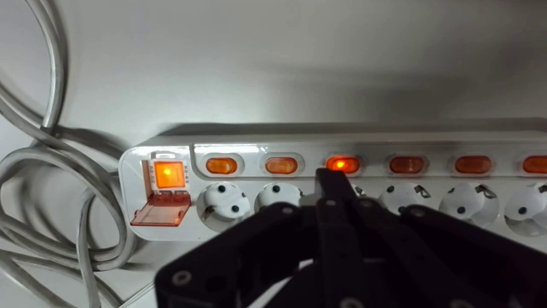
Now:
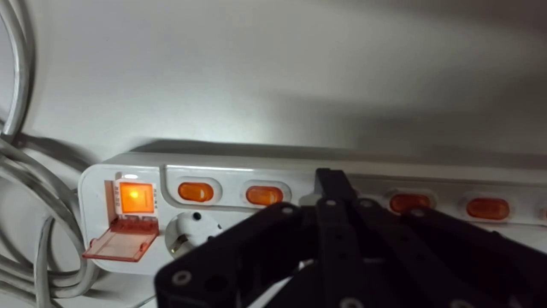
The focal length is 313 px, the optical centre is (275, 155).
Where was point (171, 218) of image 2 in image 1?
[201, 190]
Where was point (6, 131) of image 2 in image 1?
[45, 124]
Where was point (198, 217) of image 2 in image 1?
[223, 189]
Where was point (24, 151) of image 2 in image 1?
[63, 141]
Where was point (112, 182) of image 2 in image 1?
[147, 162]
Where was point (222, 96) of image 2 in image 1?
[237, 82]
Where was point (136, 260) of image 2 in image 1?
[177, 224]
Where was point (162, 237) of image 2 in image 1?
[194, 207]
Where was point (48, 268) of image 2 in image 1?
[88, 245]
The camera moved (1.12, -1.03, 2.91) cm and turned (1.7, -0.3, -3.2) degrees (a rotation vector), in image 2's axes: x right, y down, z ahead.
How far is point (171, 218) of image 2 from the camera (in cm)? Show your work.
Match in image 1: (201, 190)
Lens distortion: small
With the camera's turn undone = (201, 190) rotated by (-1.7, 0.3, 3.2) degrees = (200, 195)
Shift in x = 200 - 171 = 29 px
Pixels from centre = 200 - 275 = -75 px
Depth = (focal length * move right - pixels from centre * move ahead) / shift = (313 * 1.12 - (-75) * 2.91) / 29 = (350.56 - (-218.25)) / 29 = 568.81 / 29 = 19.6 cm
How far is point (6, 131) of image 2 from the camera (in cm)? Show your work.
Match in image 1: (45, 124)
Lens distortion: small
With the camera's turn undone = (45, 124) rotated by (-1.7, 0.3, 3.2) degrees = (50, 121)
Shift in x = 50 - 6 = 44 px
Pixels from centre = 50 - 275 = -225 px
Depth = (focal length * move right - pixels from centre * move ahead) / shift = (313 * 1.12 - (-225) * 2.91) / 44 = (350.56 - (-654.75)) / 44 = 1005.31 / 44 = 22.8 cm
